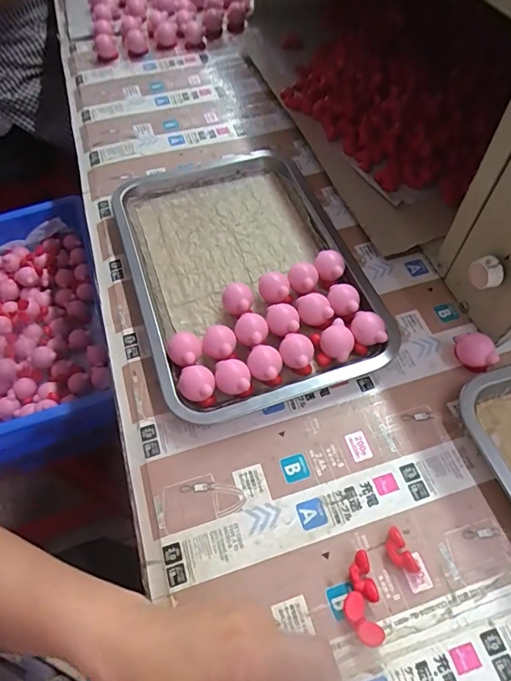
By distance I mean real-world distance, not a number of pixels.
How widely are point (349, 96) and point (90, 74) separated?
0.38m

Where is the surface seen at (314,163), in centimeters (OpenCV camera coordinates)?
(7.1, -21.5, 54.3)

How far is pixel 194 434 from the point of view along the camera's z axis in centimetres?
37.4

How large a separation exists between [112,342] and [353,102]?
0.40 m

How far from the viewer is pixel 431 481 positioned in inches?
13.76

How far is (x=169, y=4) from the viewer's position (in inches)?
26.56

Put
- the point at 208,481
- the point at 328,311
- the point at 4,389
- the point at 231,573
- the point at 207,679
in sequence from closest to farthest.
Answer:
1. the point at 207,679
2. the point at 231,573
3. the point at 208,481
4. the point at 328,311
5. the point at 4,389

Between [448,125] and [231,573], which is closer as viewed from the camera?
[231,573]

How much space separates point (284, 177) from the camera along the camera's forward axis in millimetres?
515

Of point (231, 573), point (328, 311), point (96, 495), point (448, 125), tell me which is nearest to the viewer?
point (231, 573)

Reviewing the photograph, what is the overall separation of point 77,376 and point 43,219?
0.922 feet

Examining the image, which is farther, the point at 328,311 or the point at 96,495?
the point at 96,495

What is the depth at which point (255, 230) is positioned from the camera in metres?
0.49

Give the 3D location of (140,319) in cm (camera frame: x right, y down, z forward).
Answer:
(-11.1, -2.1, 43.3)

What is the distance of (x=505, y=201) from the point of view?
1.134 feet

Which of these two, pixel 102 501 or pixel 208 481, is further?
pixel 102 501

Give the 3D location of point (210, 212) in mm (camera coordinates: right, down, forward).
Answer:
(-50, -143, 500)

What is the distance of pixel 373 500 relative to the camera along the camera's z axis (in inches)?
13.52

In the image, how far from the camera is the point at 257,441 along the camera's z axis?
0.37 m

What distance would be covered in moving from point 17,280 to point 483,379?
650mm

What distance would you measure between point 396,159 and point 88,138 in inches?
14.99

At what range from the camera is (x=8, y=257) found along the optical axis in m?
0.72

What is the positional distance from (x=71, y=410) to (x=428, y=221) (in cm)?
45.6
